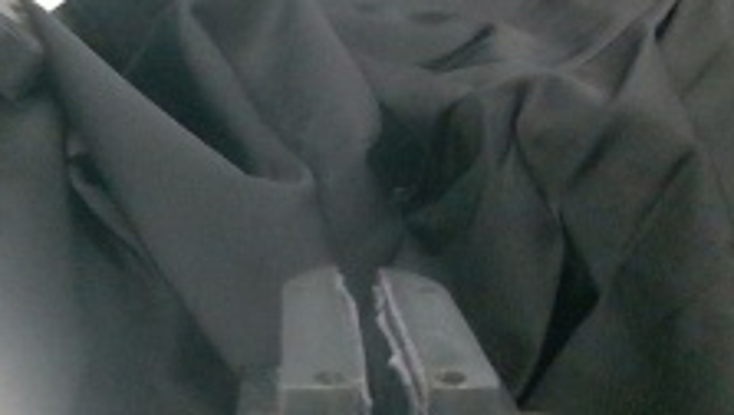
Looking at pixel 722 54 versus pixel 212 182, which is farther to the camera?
pixel 722 54

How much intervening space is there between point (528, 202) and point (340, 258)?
37mm

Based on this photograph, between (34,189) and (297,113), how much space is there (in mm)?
64

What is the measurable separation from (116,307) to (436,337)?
8.2 centimetres

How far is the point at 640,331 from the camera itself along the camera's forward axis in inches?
5.29

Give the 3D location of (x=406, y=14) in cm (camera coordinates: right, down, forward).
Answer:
(1.1, -5.5, 21.4)

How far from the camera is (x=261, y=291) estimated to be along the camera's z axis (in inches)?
5.24

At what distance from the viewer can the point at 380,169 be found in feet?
0.481

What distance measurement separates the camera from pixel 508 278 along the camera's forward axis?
0.442 ft

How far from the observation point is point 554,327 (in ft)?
0.443

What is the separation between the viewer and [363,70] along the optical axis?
165 mm

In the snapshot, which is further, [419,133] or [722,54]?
[722,54]

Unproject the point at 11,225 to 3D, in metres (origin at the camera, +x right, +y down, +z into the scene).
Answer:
(-0.080, 0.004, 0.155)

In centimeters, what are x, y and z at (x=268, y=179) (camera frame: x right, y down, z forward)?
(-2.0, -0.5, 14.2)

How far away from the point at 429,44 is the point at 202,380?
11.2 centimetres

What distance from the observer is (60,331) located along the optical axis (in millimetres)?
138

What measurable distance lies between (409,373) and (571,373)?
63 millimetres

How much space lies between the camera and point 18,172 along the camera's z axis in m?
0.163

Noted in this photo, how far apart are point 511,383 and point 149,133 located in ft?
0.298

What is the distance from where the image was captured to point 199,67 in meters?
0.166

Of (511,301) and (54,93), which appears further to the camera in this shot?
(54,93)
